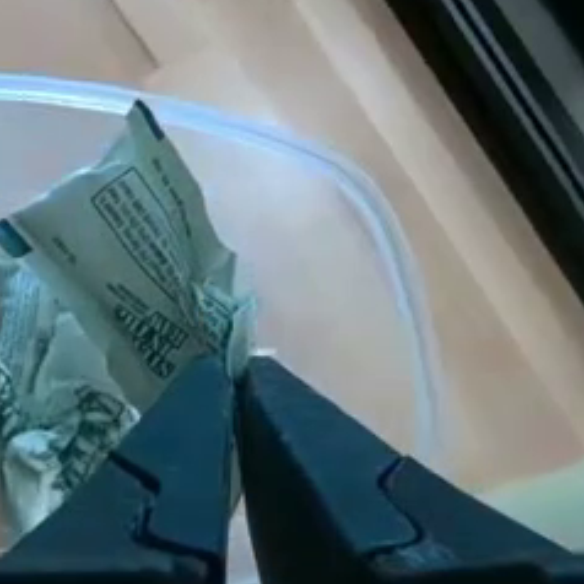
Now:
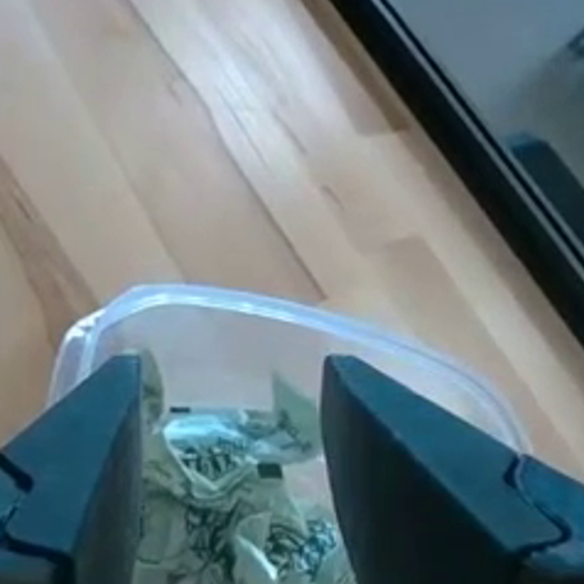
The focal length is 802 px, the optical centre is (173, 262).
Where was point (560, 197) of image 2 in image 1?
out of view
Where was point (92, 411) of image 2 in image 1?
on the gripper
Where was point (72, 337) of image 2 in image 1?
out of view
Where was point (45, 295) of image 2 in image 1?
out of view
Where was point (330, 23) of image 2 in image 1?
out of view
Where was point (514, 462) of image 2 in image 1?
on the gripper
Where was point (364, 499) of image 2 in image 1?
on the gripper
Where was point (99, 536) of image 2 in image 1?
on the gripper
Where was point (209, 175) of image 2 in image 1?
out of view
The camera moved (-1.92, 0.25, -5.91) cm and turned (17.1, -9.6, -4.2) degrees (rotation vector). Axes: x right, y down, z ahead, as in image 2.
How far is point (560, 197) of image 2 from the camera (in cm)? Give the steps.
In image 1: out of view, so can't triangulate
Depth by eye: about 212.6 cm
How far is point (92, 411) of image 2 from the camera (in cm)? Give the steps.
In image 1: it moves with the camera, so can't triangulate
Depth by eye: about 8.6 cm
